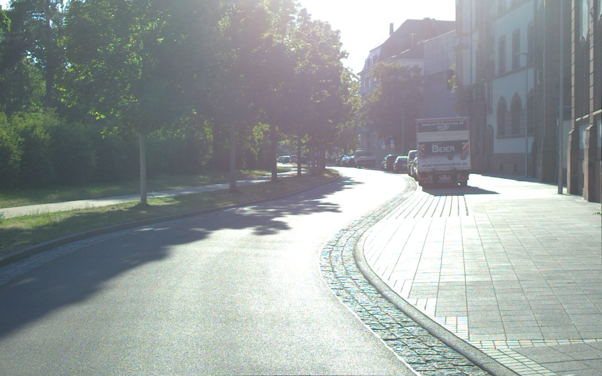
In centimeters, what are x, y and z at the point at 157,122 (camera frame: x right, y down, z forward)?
(-348, -150, 2641)

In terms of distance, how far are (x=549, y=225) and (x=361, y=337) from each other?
11.9 m

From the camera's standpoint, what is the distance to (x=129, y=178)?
46.0 m

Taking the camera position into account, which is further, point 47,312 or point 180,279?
point 180,279

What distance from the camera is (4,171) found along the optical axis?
106ft

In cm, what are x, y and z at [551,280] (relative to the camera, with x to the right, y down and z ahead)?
(286, 109, 1216)

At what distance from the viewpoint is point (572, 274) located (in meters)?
12.7

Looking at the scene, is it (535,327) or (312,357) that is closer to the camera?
(312,357)

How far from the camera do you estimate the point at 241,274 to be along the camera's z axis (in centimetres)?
1311

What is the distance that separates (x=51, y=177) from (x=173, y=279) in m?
24.2

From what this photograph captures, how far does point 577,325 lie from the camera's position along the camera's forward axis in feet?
30.6

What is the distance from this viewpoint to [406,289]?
11954 millimetres

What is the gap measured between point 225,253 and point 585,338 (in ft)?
25.1

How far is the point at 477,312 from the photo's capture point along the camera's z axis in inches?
401

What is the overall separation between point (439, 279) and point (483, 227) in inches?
302

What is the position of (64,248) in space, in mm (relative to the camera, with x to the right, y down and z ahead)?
(-3673, 999, 16826)

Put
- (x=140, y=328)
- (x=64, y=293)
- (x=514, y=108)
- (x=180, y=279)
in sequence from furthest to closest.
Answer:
(x=514, y=108)
(x=180, y=279)
(x=64, y=293)
(x=140, y=328)

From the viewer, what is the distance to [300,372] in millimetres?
7547

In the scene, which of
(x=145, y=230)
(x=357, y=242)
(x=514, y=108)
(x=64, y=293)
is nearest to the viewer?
(x=64, y=293)

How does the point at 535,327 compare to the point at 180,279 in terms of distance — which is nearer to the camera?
the point at 535,327

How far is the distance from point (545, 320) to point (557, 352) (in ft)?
4.84

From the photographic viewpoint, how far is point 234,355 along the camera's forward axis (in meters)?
8.03

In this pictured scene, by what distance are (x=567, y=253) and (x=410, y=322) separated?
230 inches
